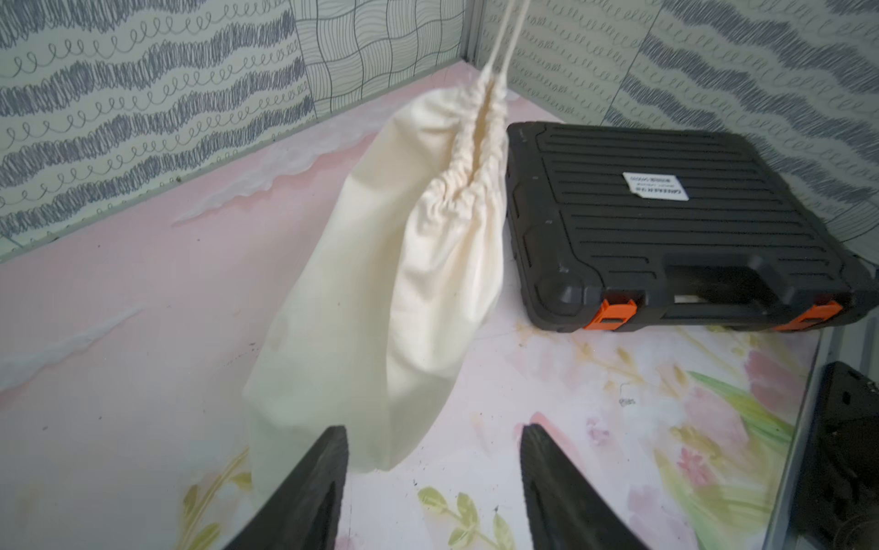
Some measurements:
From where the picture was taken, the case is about 34.3 cm away.
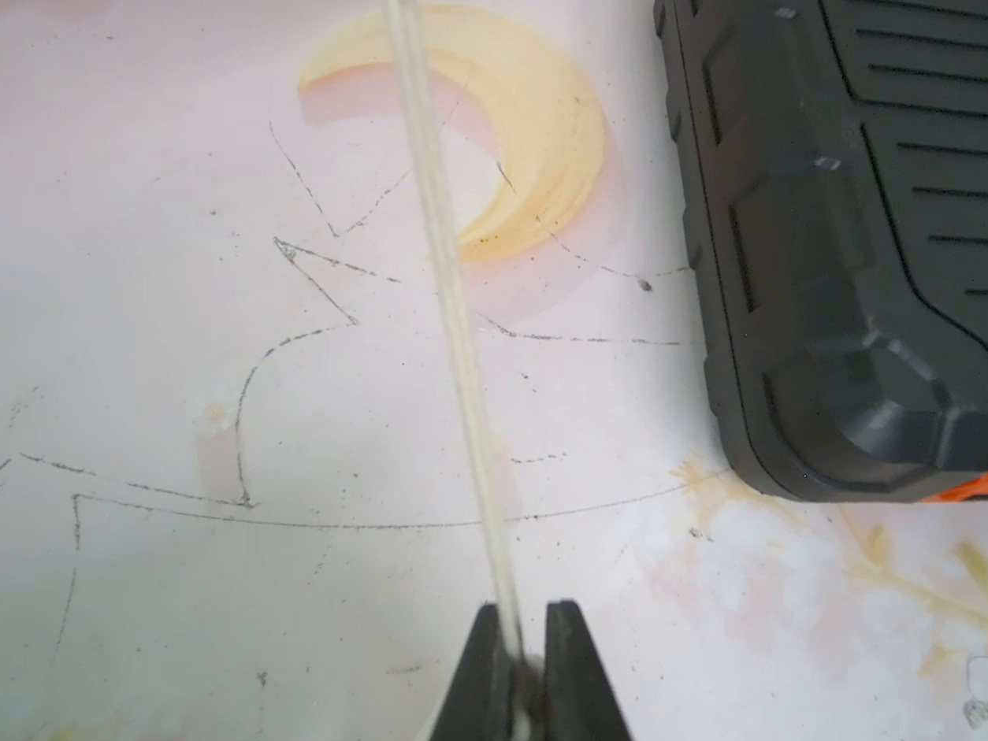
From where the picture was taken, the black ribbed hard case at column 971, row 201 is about 17.4 cm away.
